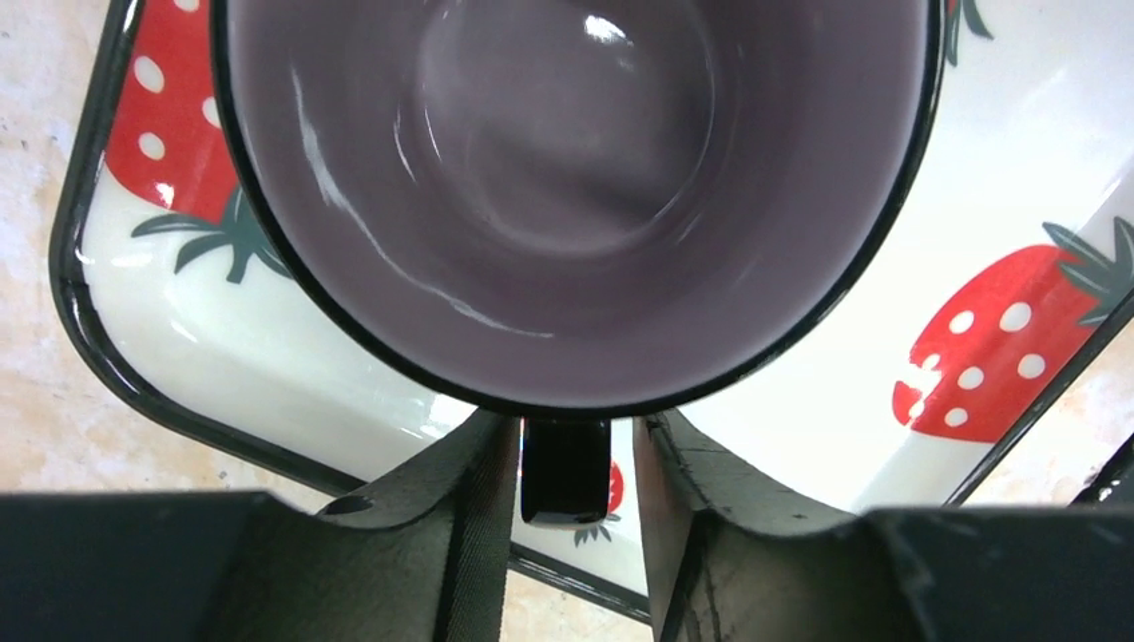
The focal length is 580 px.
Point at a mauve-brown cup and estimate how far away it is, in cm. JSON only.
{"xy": [577, 187], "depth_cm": 13.1}
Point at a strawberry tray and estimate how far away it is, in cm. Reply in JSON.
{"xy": [884, 415], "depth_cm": 18.5}
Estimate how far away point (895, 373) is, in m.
0.180
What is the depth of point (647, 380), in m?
0.081
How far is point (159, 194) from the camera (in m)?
0.152
